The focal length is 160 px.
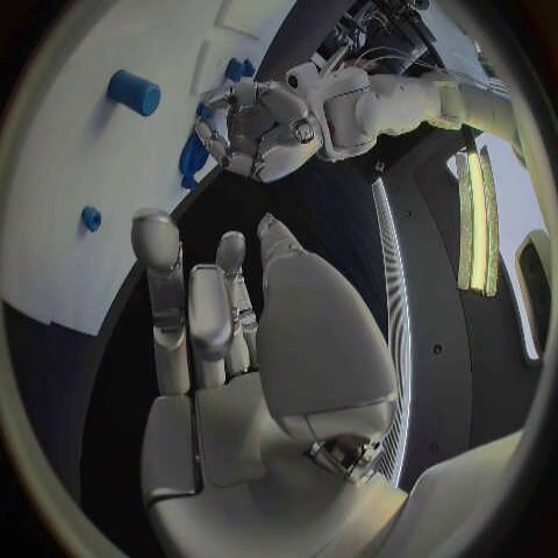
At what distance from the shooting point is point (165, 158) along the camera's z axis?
0.14 metres

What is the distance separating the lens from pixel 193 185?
222mm

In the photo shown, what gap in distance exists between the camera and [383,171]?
2133 millimetres

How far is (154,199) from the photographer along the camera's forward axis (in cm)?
16.3

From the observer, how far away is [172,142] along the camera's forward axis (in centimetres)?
13.7

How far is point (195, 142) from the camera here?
171 millimetres

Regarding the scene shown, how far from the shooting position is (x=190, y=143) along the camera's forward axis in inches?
6.51

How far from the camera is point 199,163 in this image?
19.9cm
